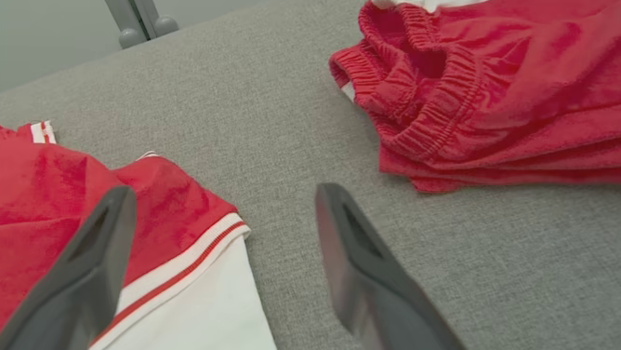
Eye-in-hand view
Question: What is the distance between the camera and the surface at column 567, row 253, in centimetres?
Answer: The surface at column 567, row 253 sits about 22.2 cm away.

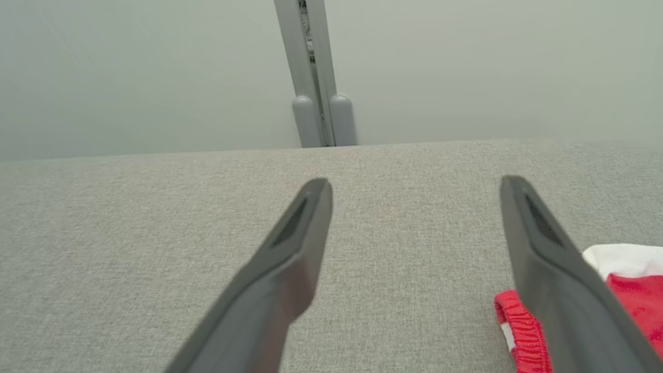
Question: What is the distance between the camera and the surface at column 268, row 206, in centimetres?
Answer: The surface at column 268, row 206 sits about 38.5 cm away.

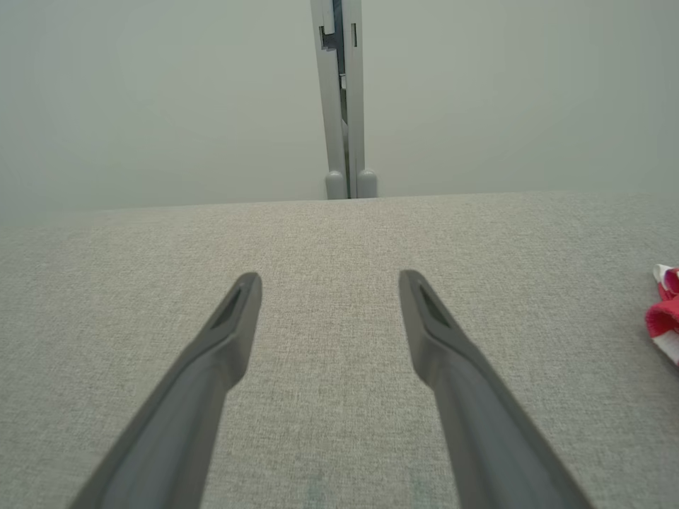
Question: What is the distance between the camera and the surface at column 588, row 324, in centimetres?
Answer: The surface at column 588, row 324 sits about 23.0 cm away.

